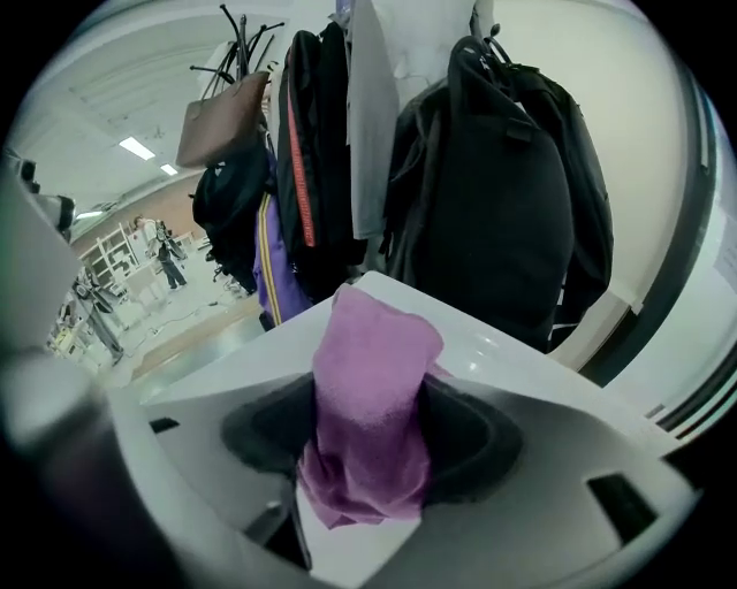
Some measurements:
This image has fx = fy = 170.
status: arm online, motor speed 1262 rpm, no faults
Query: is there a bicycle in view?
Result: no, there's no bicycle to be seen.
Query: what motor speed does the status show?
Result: 1262 rpm
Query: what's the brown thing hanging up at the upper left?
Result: it looks like a brown handbag.
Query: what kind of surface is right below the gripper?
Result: it's a smooth white tabletop.
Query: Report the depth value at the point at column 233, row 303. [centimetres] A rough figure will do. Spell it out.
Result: One hundred ninety-four centimetres
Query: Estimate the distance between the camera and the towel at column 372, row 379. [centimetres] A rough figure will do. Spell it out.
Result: Eight centimetres
